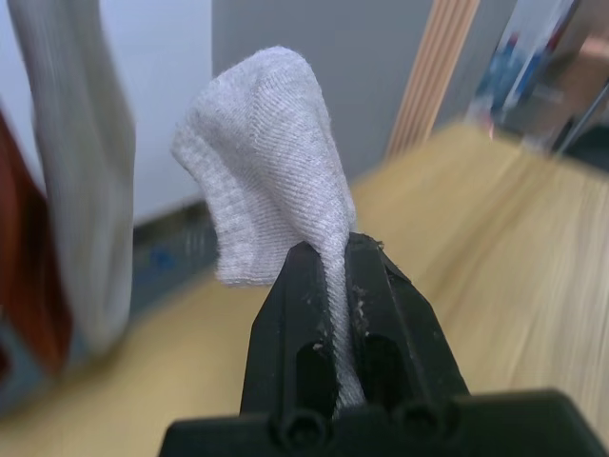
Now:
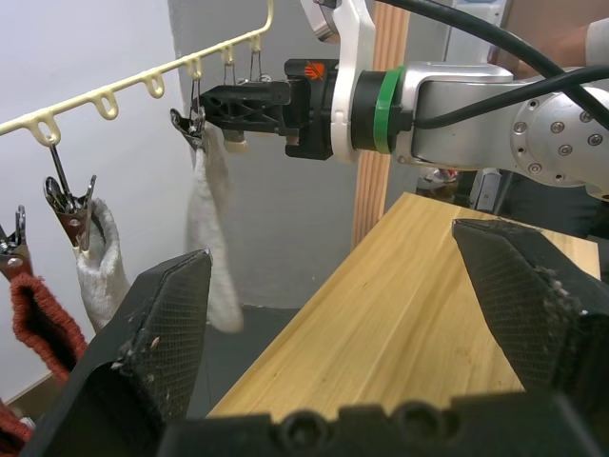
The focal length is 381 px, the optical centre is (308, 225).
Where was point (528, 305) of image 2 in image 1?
on the gripper
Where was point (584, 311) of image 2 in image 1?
on the gripper
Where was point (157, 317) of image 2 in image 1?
on the gripper
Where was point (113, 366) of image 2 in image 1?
on the gripper
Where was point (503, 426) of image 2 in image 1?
on the gripper
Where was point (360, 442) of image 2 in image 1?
on the gripper
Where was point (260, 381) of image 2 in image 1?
hidden
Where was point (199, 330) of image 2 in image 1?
on the gripper
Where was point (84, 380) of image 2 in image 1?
on the gripper
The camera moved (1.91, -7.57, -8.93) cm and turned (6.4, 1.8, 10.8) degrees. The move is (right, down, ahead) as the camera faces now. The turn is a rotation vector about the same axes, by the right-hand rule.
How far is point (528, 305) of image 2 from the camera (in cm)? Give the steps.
In image 1: it moves with the camera, so can't triangulate
Estimated depth ≈ 7.2 cm
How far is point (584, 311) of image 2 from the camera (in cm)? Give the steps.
In image 1: it moves with the camera, so can't triangulate
Estimated depth ≈ 6.0 cm
